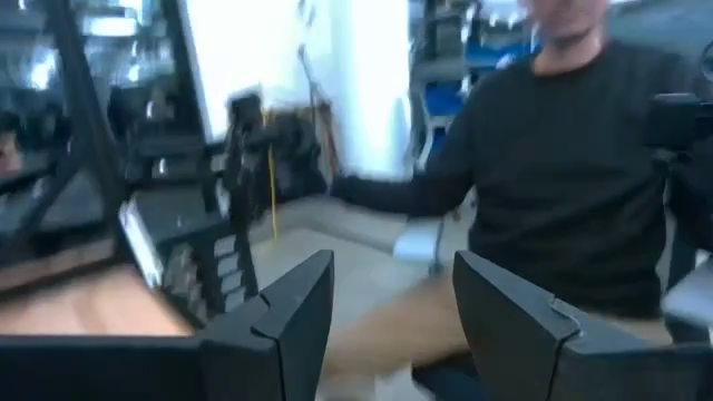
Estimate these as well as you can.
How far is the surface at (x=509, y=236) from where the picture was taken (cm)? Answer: Roughly 66.9 cm
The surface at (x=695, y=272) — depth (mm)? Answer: Roughly 656 mm
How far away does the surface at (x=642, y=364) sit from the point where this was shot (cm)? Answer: Roughly 4.3 cm
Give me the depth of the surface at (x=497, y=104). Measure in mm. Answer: Roughly 656 mm
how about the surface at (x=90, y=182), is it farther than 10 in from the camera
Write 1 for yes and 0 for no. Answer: 1
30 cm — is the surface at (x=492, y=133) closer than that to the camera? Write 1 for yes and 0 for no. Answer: 0
